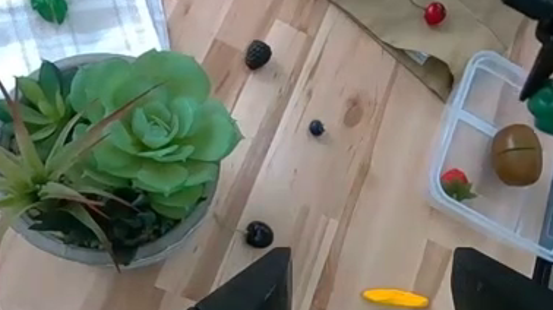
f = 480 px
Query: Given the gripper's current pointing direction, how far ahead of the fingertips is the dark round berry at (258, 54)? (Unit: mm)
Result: 363
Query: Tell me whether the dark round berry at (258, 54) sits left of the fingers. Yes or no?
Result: yes
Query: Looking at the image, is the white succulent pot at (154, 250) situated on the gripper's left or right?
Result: left
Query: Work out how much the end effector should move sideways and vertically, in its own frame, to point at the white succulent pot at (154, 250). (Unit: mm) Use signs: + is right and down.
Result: [-121, 75]
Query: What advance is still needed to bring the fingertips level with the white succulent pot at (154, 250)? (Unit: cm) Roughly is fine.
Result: 16
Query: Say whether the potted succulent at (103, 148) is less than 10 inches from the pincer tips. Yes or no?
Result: yes
